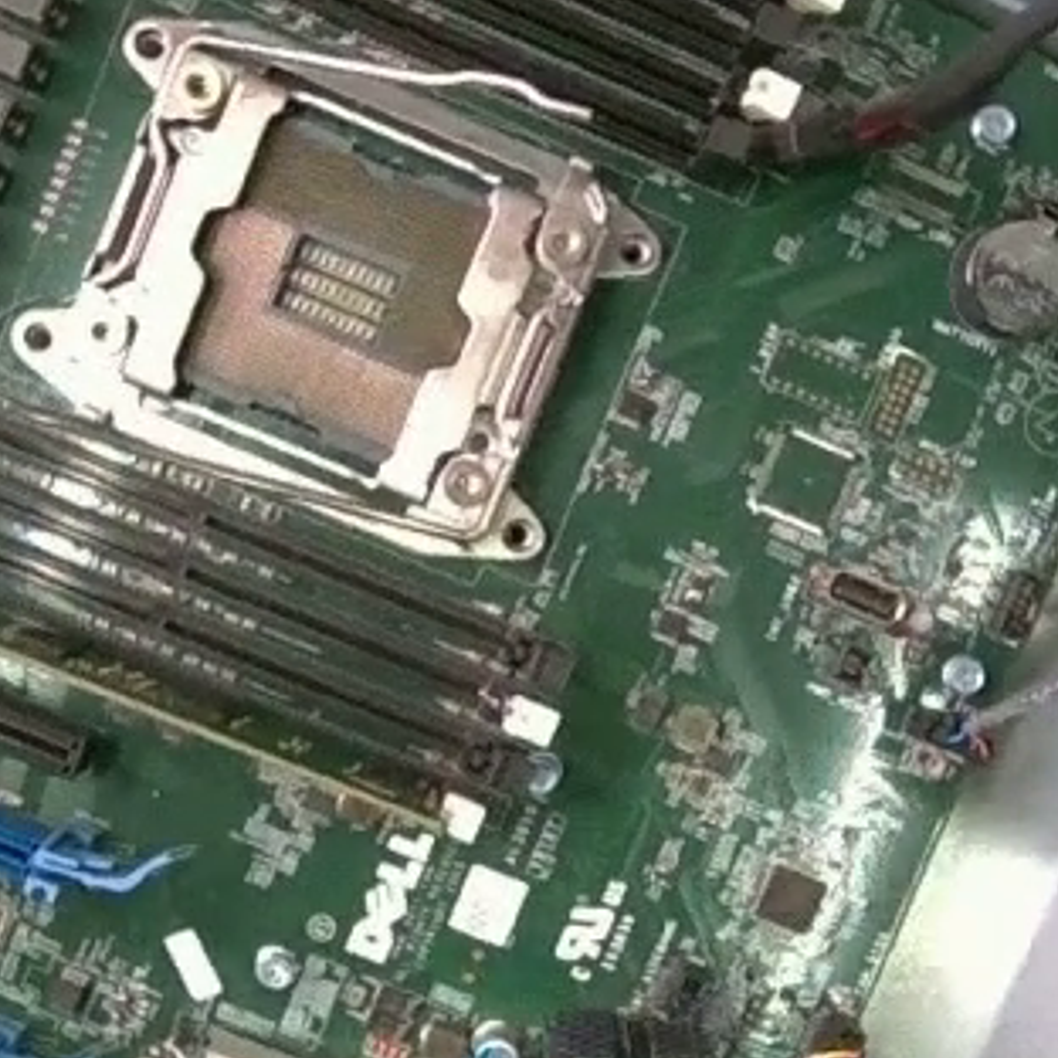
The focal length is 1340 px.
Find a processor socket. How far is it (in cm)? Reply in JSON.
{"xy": [340, 276], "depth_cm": 24.2}
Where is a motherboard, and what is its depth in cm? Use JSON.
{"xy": [235, 554], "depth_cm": 24.5}
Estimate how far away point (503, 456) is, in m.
0.242
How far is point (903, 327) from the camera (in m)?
0.248
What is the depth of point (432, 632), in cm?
24.6
